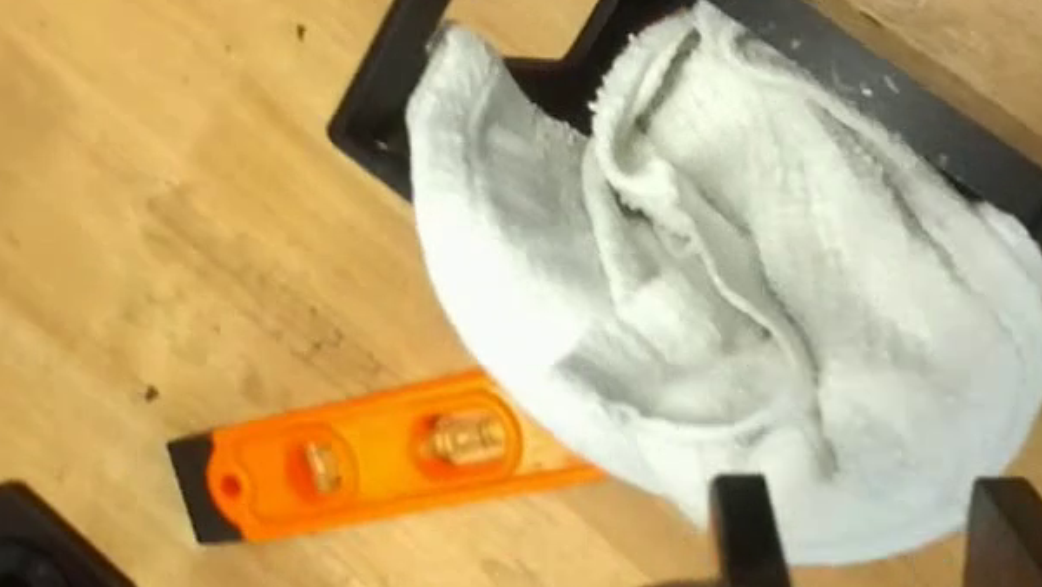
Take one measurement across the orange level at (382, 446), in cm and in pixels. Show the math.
Physical span ≈ 4.2 cm
Opposite edges: (373, 393), (396, 517)
Span in the image = √((396 - 373)² + (517 - 393)²) = 126 px
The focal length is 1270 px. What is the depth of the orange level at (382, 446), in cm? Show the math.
Depth = focal length · physical span / span in the image = 1270 · 4.2 / 126 = 42.3 cm
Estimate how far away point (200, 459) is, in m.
0.438
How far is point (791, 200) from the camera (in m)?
0.257
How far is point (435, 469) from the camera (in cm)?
41.6
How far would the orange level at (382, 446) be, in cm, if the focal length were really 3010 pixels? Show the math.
Depth = focal length · physical span / span in the image = 3010 · 4.2 / 126 = 100.3 cm
